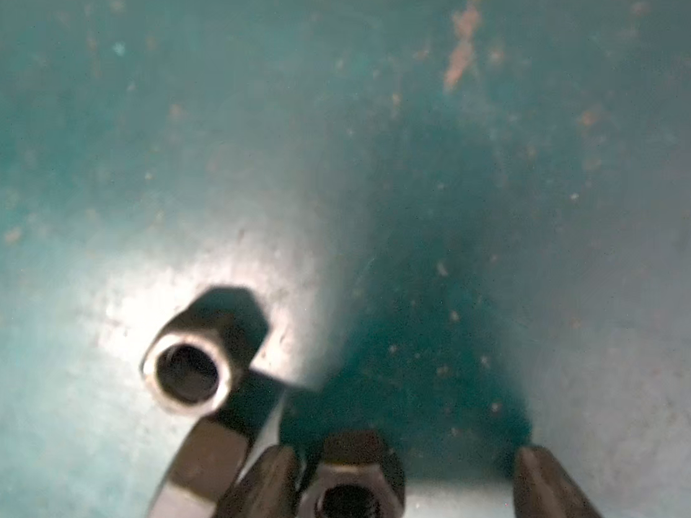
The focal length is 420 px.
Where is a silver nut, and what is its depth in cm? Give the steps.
Pixel: (211, 456)
Opposite edges: (167, 469), (219, 500)
Size in the image = sqrt((219 - 167)**2 + (500 - 469)**2) = 61 px
Actual size ~ 1.1 cm
Depth = focal length * actual size / size in the image = 420 * 1.1 / 61 = 7.6 cm
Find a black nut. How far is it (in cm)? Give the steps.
Pixel: (352, 498)
Opposite edges: (310, 474), (402, 512)
Size in the image = sqrt((402 - 310)**2 + (512 - 474)**2) = 100 px
Actual size ~ 2.1 cm
Depth = focal length * actual size / size in the image = 420 * 2.1 / 100 = 8.8 cm
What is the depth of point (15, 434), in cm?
9.5
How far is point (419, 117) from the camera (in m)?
0.08
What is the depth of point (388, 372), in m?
0.09
